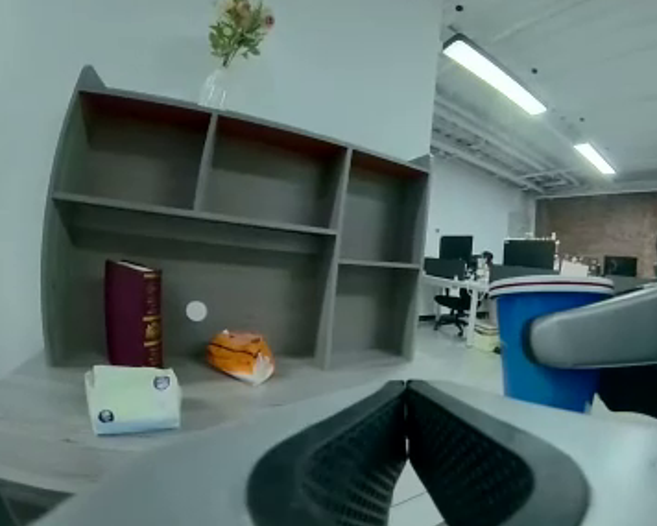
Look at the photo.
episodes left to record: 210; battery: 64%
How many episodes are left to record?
There are 210 episodes left to record.
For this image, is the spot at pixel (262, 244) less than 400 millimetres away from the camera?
No.
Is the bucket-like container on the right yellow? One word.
No
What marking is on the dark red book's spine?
The spine has gold-coloured decoration and lettering.
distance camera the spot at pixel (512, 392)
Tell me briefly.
The depth is 130 millimetres.
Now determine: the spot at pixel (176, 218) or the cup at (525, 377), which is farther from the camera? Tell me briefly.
The spot at pixel (176, 218) is further away.
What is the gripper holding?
Nothing
